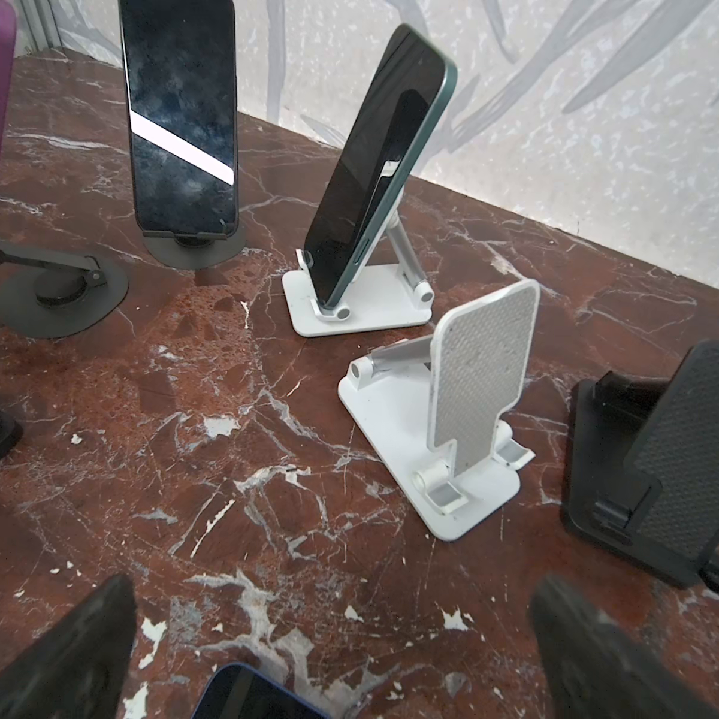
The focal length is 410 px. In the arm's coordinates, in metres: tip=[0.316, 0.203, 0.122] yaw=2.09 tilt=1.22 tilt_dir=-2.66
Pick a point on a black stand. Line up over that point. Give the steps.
Black stand: pixel (65, 290)
Where the gripper would land: (309, 673)
Error right in the picture: about -0.182 m
Error up in the picture: about 0.201 m
Picture right, in the arm's axes = (cos(yaw), sin(yaw)) = (cos(2.09), sin(2.09)) = (-0.496, 0.868)
Picture up, in the arm's axes = (-sin(yaw), cos(yaw)) = (-0.868, -0.496)
Move = error right * picture right + error up * picture up = -0.182 * (-0.496, 0.868) + 0.201 * (-0.868, -0.496) = (-0.084, -0.258) m
Goal = tip + move = (0.316, 0.203) + (-0.084, -0.258) = (0.232, -0.055) m
Distance to move = sqrt((-0.084)^2 + (-0.258)^2) = 0.271 m
Lined up to begin with (within 0.02 m)? 0.271 >= 0.02, so no
